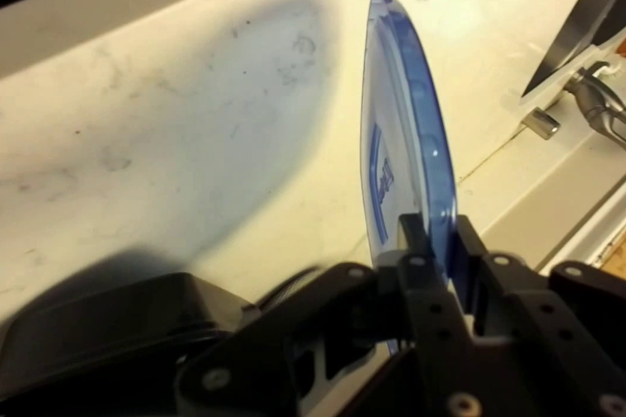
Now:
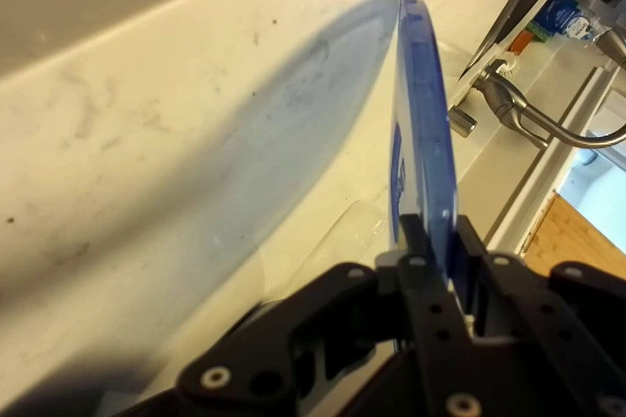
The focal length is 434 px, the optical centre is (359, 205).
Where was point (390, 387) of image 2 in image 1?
on the gripper
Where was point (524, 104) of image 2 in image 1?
[620, 108]
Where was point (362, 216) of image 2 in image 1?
hidden
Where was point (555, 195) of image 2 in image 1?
out of view
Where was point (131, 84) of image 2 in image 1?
[142, 59]
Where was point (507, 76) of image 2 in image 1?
[608, 78]
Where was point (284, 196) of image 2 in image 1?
[307, 163]
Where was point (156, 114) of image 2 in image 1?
[163, 79]
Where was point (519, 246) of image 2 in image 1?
[593, 256]
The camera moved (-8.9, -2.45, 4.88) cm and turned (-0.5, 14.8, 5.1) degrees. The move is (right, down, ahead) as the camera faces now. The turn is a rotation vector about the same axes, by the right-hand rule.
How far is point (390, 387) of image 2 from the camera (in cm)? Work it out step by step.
Match in image 1: it moves with the camera, so can't triangulate
Depth by eye ≈ 8.4 cm
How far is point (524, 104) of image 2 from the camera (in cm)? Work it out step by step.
Match in image 1: (620, 108)
Lens distortion: small
With the camera's turn undone = (620, 108) rotated by (0.5, -14.8, -5.1) degrees = (477, 99)
Shift in x = 477 − 524 = -47 px
Pixels from centre = 477 − 359 = 118 px
Depth = (focal length × move right − pixels from centre × move ahead) ÷ shift = (434 × (-8.9) − 118 × 4.88) ÷ (-47) = (-3862.6 − 575.84) ÷ (-47) = -4438.44 ÷ (-47) = 94.4 cm
